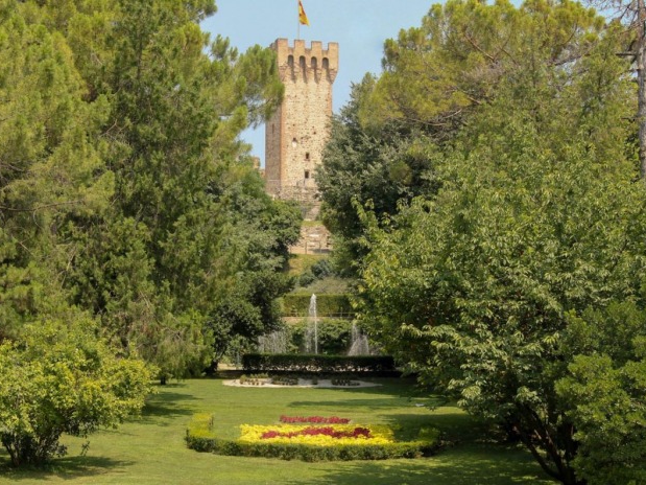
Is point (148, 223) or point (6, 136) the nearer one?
point (6, 136)

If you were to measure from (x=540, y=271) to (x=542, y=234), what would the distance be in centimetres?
53

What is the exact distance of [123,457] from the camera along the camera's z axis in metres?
16.3

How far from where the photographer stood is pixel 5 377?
1280 cm

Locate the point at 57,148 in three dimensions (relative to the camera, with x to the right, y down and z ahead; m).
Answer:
(-4.33, -1.52, 15.77)

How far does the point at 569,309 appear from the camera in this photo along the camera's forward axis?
11488 millimetres

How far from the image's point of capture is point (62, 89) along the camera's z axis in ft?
52.6

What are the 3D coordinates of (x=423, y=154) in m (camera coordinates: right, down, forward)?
(3.04, -2.68, 29.45)

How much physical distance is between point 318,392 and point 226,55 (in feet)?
38.5

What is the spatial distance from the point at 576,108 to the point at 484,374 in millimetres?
11916

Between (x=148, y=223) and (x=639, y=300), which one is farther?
(x=148, y=223)

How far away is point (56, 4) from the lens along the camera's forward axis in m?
22.1

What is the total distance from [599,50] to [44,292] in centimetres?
1406

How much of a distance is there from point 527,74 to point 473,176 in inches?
457

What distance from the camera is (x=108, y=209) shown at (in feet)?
66.5

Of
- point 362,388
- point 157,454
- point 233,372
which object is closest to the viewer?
point 157,454

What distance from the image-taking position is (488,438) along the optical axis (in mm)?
19172

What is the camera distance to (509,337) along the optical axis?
37.5ft

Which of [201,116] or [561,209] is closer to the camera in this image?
[561,209]

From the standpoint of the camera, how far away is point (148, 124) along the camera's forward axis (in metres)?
21.6

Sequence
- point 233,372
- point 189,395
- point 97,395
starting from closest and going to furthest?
1. point 97,395
2. point 189,395
3. point 233,372

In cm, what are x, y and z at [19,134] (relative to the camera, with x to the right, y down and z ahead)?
(-456, -162, 1451)

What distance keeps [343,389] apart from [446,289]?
21719 mm
